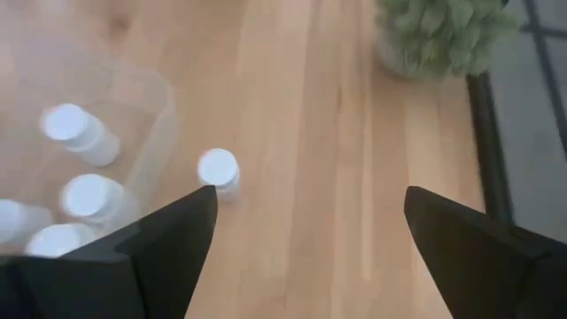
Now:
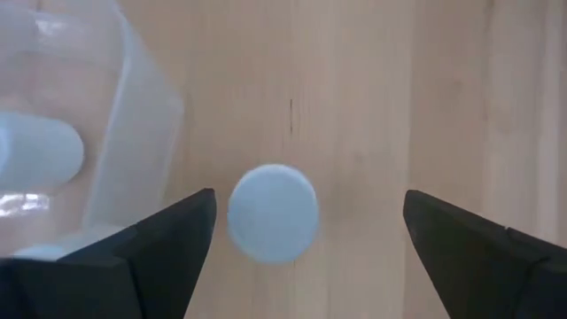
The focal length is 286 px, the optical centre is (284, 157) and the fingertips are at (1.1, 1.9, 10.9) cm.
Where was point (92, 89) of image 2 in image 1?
[134, 121]
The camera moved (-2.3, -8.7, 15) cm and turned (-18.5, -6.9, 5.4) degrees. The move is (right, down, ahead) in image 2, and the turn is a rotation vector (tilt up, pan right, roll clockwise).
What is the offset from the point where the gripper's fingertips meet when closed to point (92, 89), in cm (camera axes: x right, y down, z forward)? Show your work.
In image 1: (134, 121)
Lens distortion: small
Corrected for the turn = (134, 121) rotated by (18.5, 6.9, -5.4) degrees = (158, 39)
Disparity in x = 158 − 92 = 66 px
Pixels from centre = 158 − 284 = -126 px
Depth = (focal length × move right − pixels from centre × move ahead) ÷ disparity = (286 × (-2.3) − (-126) × 15) ÷ 66 = (-657.8 − (-1890)) ÷ 66 = 1232.2 ÷ 66 = 18.7 cm
Right of the camera = (x − centre x) × depth ÷ focal length = (92 − 284) × 18.7 ÷ 286 = -12.6 cm
Down from the camera = (y − centre y) × depth ÷ focal length = (89 − 157) × 18.7 ÷ 286 = -4.4 cm
Offset = (right, down, depth) − fingertips = (-12.6, -4.4, 18.7) − (1.1, 1.9, 10.9) = (-13.7, -6.3, 7.8) cm
Would the fingertips close on that exact spot? no
